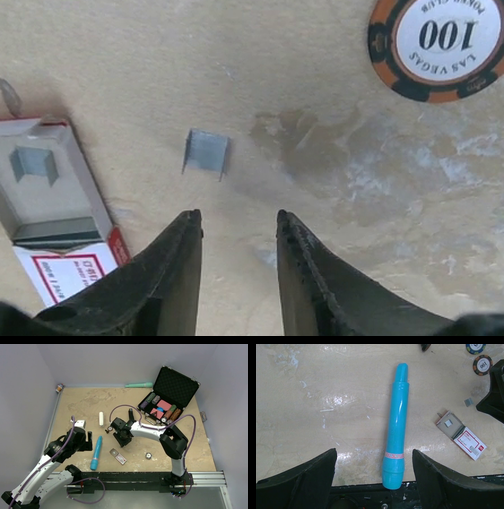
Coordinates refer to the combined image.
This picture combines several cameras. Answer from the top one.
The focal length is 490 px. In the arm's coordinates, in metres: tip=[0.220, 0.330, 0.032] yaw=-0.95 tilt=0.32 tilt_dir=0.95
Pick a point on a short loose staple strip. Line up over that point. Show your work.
Short loose staple strip: pixel (206, 153)
Where the gripper would land: (243, 201)
Gap right in the picture ≈ -0.012 m
Gap up in the picture ≈ 0.020 m
Picture right, in the arm's axes = (cos(yaw), sin(yaw)) = (cos(-0.95), sin(-0.95)) = (0.582, -0.813)
Picture up, in the arm's axes = (-sin(yaw), cos(yaw)) = (0.813, 0.582)
Move = gap right × picture right + gap up × picture up = -0.012 × (0.582, -0.813) + 0.020 × (0.813, 0.582) = (0.009, 0.021) m
Goal = tip + move = (0.220, 0.330) + (0.009, 0.021) = (0.229, 0.351) m
Length of the move = √(0.009² + 0.021²) = 0.023 m
Lined up before the move (within 0.02 m)? 0.023 ≥ 0.02, so no
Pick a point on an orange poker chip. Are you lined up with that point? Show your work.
Orange poker chip: pixel (448, 26)
Where the gripper would land: (243, 201)
Gap right in the picture ≈ 0.053 m
Gap up in the picture ≈ 0.064 m
Picture right, in the arm's axes = (cos(yaw), sin(yaw)) = (cos(-0.95), sin(-0.95)) = (0.582, -0.813)
Picture up, in the arm's axes = (-sin(yaw), cos(yaw)) = (0.813, 0.582)
Move = gap right × picture right + gap up × picture up = 0.053 × (0.582, -0.813) + 0.064 × (0.813, 0.582) = (0.083, -0.006) m
Goal = tip + move = (0.220, 0.330) + (0.083, -0.006) = (0.303, 0.324) m
Length of the move = √(0.083² + (-0.006)²) = 0.083 m
Lined up (within 0.02 m)? 0.083 ≥ 0.02, so no
